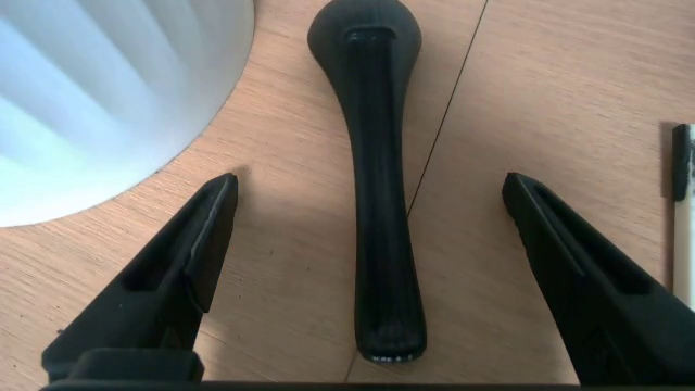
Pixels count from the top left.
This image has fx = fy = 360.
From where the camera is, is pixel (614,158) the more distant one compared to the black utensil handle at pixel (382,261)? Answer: Yes
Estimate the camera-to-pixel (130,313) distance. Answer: 7.1 centimeters
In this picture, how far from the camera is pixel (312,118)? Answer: 15.0 centimeters
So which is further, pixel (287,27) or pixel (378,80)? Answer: Pixel (287,27)
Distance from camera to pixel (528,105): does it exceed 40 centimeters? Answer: No
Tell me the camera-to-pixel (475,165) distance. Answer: 14.7 centimeters
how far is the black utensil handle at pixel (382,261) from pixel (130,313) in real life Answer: 7.5 centimeters
